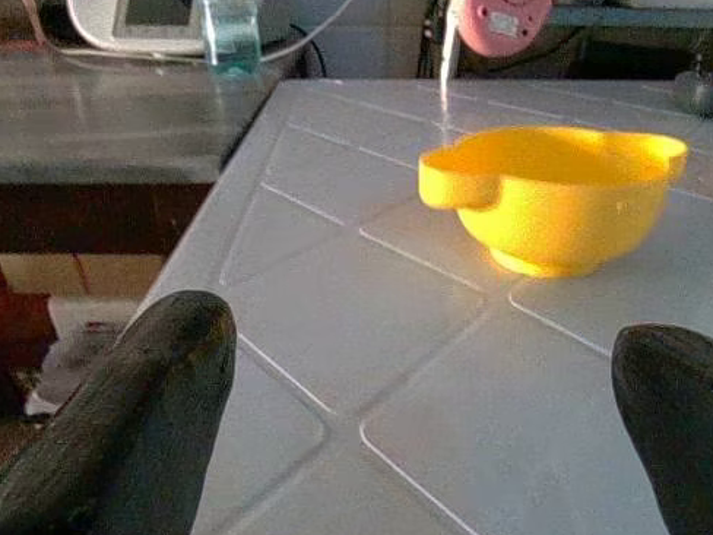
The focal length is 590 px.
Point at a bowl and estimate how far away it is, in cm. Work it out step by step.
Pixel: (558, 195)
Edges: (422, 201), (664, 201)
Span in pixels = 664 - 422 = 242 px
True span ≈ 10.9 cm
Depth = focal length · true span / span in pixels = 590 · 10.9 / 242 = 26.6 cm
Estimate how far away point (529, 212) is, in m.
0.258
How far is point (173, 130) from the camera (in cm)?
52.3
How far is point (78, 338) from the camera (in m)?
0.993
